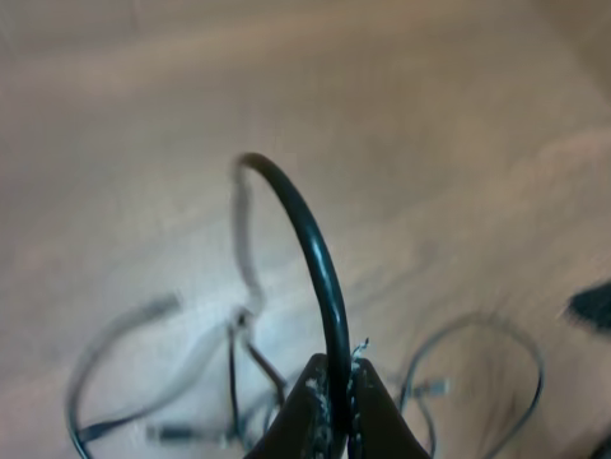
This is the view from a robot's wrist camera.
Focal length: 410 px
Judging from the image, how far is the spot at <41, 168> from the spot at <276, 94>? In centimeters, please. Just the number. 29.6
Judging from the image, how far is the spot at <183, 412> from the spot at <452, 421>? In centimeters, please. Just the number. 29.0
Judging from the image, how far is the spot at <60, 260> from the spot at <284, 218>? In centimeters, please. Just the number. 24.0
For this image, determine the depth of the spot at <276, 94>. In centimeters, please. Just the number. 58.4
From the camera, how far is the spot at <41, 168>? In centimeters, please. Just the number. 48.8
